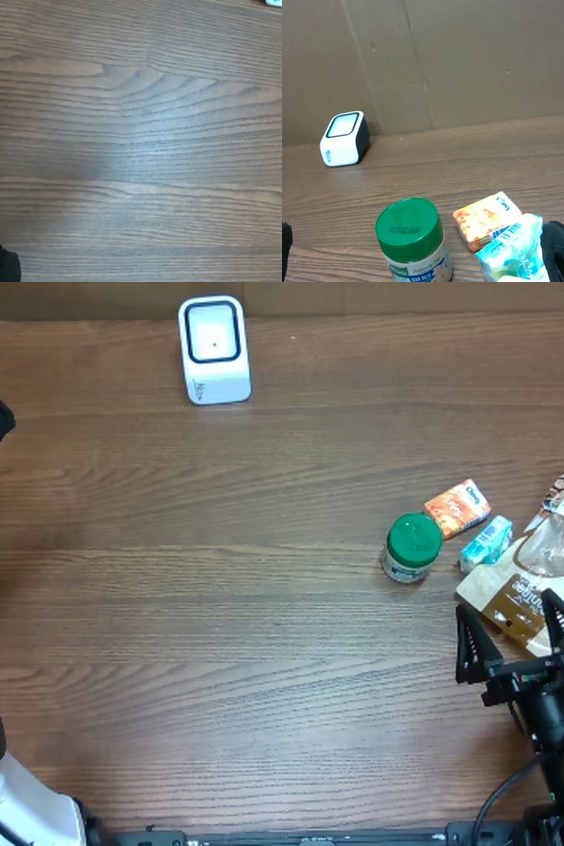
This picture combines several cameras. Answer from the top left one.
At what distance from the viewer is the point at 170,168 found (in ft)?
1.291

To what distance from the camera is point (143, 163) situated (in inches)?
15.30

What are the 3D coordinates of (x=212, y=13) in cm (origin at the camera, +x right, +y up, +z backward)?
(8.4, 14.8, -40.3)

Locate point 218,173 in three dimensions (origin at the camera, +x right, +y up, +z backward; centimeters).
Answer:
(9.0, -3.8, -40.4)

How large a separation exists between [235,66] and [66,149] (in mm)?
214

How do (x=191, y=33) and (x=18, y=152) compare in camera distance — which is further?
(x=191, y=33)

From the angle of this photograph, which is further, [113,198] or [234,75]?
[234,75]

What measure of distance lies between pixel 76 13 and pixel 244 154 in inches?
9.55

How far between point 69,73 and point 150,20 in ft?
0.351

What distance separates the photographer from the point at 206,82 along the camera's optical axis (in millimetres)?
401

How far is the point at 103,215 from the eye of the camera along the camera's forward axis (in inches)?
14.99

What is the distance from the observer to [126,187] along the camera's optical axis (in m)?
0.385

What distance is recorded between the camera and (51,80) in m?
0.373

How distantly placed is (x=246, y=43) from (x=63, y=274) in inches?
12.95

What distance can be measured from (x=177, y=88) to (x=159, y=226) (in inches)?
6.05

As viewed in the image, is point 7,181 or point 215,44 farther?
point 215,44

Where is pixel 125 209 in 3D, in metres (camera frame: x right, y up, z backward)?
(-0.015, -0.074, -0.385)

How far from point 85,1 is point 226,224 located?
29.3cm

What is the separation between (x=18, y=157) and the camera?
367 millimetres

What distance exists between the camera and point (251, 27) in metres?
0.412

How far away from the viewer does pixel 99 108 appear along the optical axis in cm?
38.1
